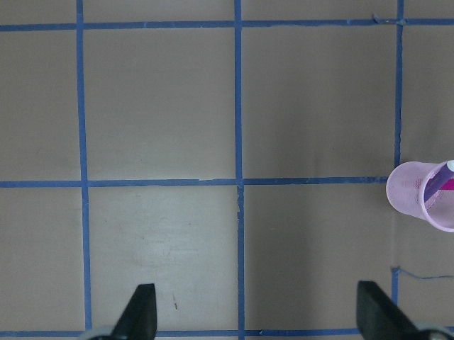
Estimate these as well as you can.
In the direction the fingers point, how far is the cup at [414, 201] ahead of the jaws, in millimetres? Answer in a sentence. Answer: The axial distance from the jaws to the cup at [414, 201] is 271 millimetres.
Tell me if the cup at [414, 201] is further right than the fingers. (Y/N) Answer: Y
